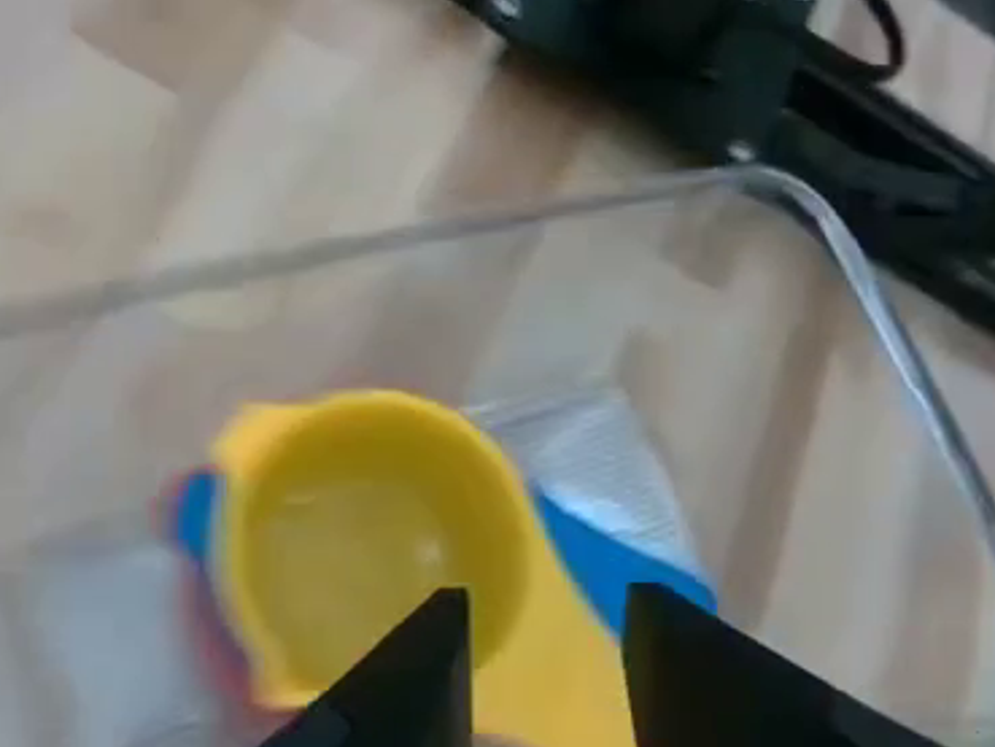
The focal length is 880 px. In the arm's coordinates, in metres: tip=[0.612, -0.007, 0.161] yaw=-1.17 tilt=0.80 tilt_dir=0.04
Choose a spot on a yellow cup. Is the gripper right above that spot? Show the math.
Yellow cup: at (378, 513)
Spot straight below the gripper: (315, 740)
Offset right in the picture ≈ 0.008 m
Offset up in the picture ≈ 0.059 m
Picture right, in the arm's axes = (cos(yaw), sin(yaw)) = (cos(-1.17), sin(-1.17)) = (0.390, -0.921)
Picture up, in the arm's axes = (-sin(yaw), cos(yaw)) = (0.921, 0.390)
Move = offset right · picture right + offset up · picture up = 0.008 · (0.390, -0.921) + 0.059 · (0.921, 0.390) = (0.057, 0.016) m
Goal = tip + move = (0.612, -0.007) + (0.057, 0.016) = (0.669, 0.009) m
Distance to move = √(0.057² + 0.016²) = 0.059 m
Lined up (within 0.02 m)? 0.059 ≥ 0.02, so no
